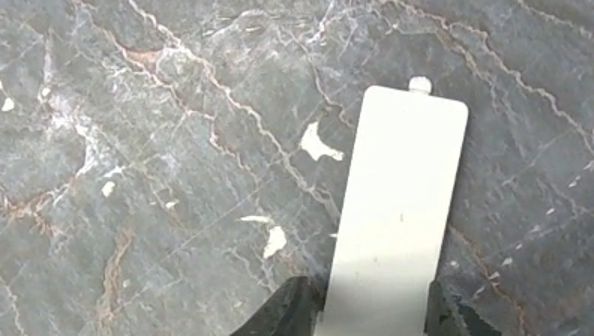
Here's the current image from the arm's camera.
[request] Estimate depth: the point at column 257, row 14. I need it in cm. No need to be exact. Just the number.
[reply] 15
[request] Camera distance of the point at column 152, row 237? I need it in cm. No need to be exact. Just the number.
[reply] 16
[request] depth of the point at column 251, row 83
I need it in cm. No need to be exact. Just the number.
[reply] 15
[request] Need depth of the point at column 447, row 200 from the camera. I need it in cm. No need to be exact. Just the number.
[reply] 15
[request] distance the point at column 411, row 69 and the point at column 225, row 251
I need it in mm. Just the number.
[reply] 61
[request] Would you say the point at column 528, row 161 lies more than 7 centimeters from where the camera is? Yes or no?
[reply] yes
